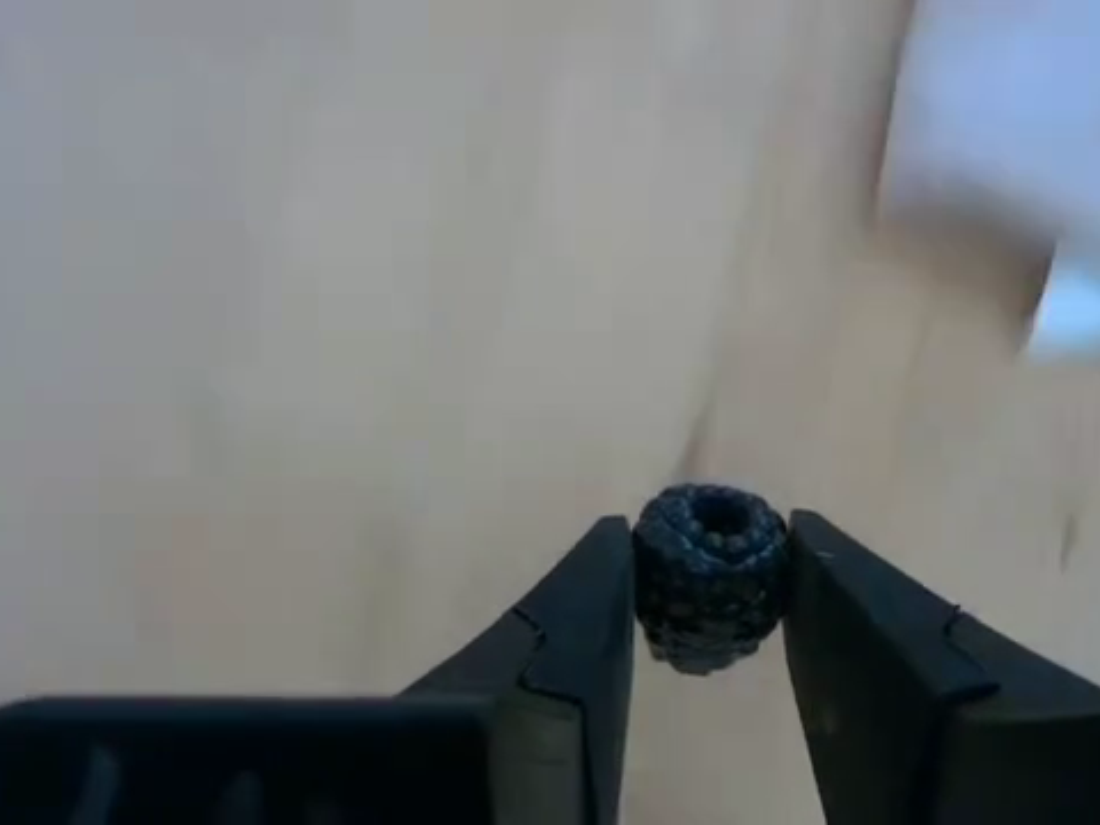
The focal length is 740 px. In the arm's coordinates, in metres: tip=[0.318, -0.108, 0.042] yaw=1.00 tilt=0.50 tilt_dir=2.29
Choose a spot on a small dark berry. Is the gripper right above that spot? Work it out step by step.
Small dark berry: at (709, 569)
Going straight down, the gripper lands at: (687, 548)
Gap right in the image ≈ 0.000 m
Gap up in the image ≈ -0.002 m
Image right, in the arm's axes = (cos(yaw), sin(yaw)) = (cos(1.00), sin(1.00)) = (0.540, 0.841)
Image up, in the arm's axes = (-sin(yaw), cos(yaw)) = (-0.841, 0.540)
Move = gap right * image right + gap up * image up = 0.000 * (0.540, 0.841) + (-0.002) * (-0.841, 0.540) = (0.002, -0.001) m
Target = tip + move = (0.318, -0.108) + (0.002, -0.001) = (0.320, -0.109) m
Distance to move = sqrt(0.002^2 + (-0.001)^2) = 0.002 m
Lined up (within 0.02 m)? 0.002 < 0.02, so yes
